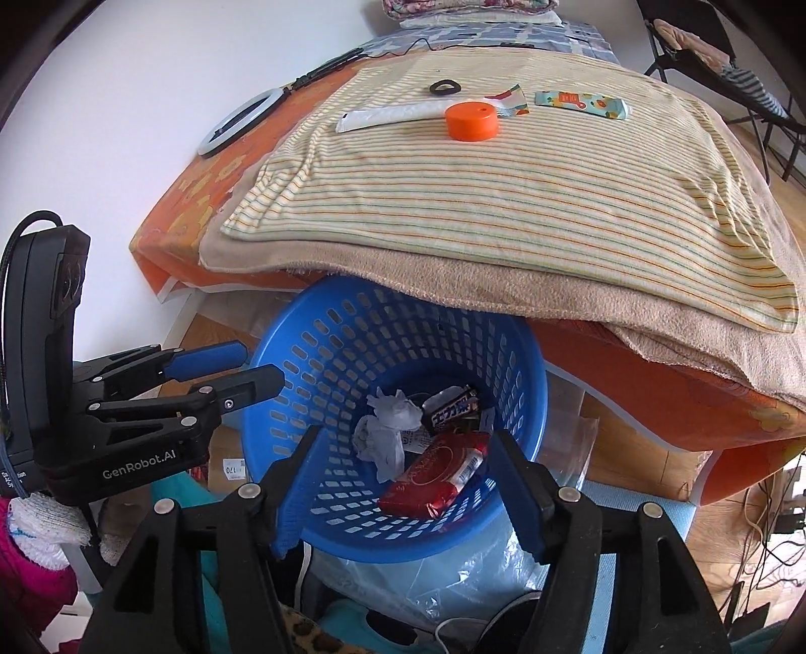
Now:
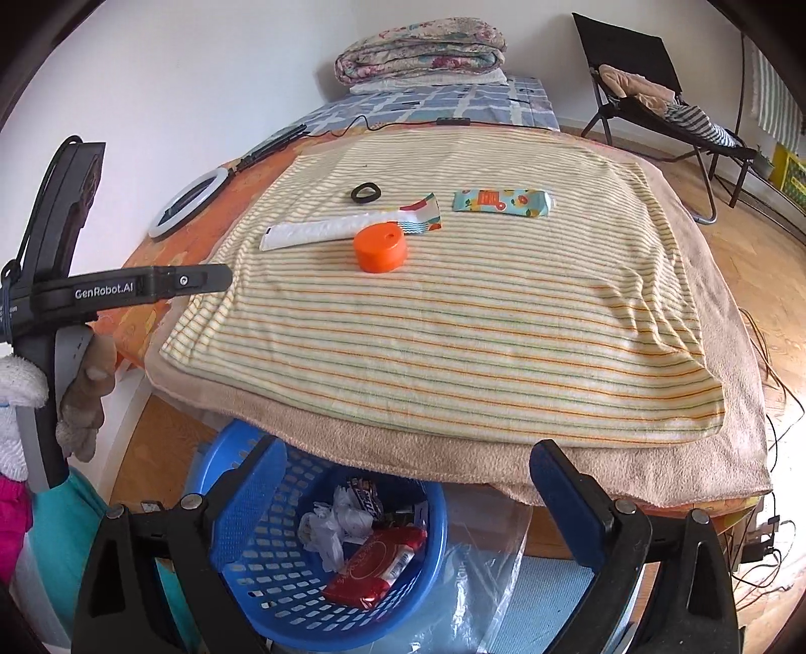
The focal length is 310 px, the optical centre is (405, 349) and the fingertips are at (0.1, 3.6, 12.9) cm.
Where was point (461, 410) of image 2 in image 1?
[575, 252]
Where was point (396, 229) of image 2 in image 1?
[488, 106]
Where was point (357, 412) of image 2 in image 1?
[464, 249]
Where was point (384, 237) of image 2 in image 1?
[477, 110]
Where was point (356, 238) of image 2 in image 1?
[446, 113]
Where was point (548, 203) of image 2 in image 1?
[625, 109]
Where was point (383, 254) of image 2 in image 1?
[478, 122]
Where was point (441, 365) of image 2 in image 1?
[549, 214]
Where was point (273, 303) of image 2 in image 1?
[357, 168]
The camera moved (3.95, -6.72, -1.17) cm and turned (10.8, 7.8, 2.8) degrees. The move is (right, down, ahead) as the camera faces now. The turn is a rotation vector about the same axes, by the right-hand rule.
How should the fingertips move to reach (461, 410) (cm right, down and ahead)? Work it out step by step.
In image 1: (575, 252)
Lens distortion: too large to triangulate
Depth ≈ 18.6 cm
Right of the camera = (x − centre x) × depth ÷ focal length = (461 − 405) × 18.6 ÷ 310 = 3.4 cm
Down from the camera = (y − centre y) × depth ÷ focal length = (410 − 349) × 18.6 ÷ 310 = 3.7 cm
Offset = (right, down, depth) − fingertips = (3.4, 3.7, 18.6) − (0.1, 3.6, 12.9) = (3.3, 0.1, 5.7) cm
Would closing now pinch that exact spot? no
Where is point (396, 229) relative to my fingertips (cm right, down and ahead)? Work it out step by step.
In image 1: (488, 106)
Lens distortion: too large to triangulate
Depth ≈ 25.4 cm
Right of the camera ≈ -0.8 cm
Down from the camera ≈ -10.3 cm
Offset = (right, down, depth) − fingertips = (-0.8, -10.3, 25.4) − (0.1, 3.6, 12.9) = (-0.9, -13.9, 12.5) cm
Would closing now pinch that exact spot? no
